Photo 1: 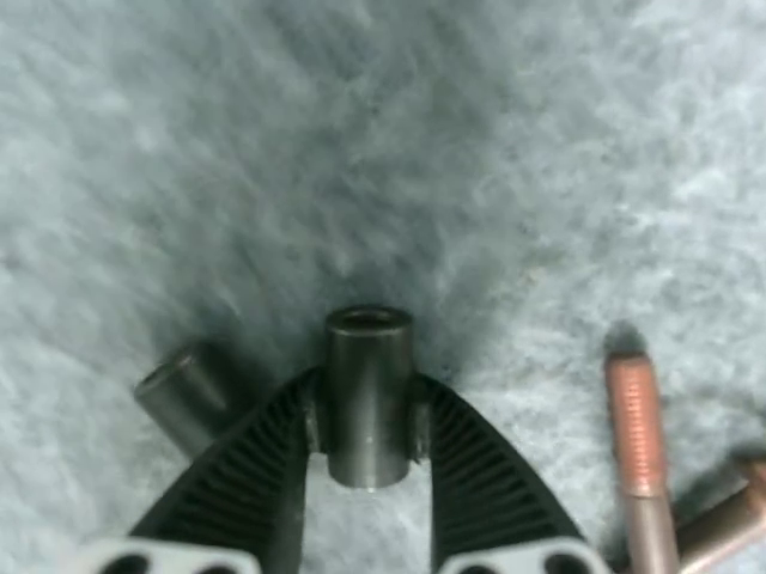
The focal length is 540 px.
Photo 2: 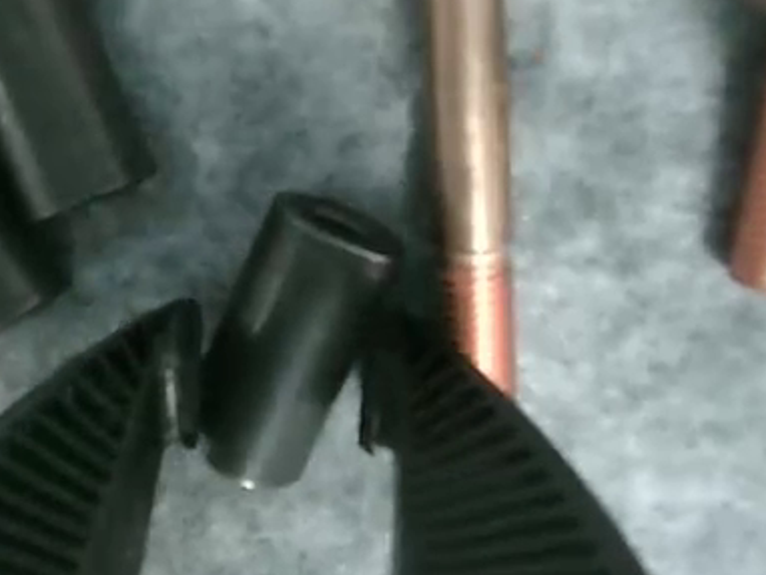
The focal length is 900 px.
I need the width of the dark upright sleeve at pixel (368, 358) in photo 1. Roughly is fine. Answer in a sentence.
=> In reality, the dark upright sleeve at pixel (368, 358) in photo 1 is 0.02 m wide.
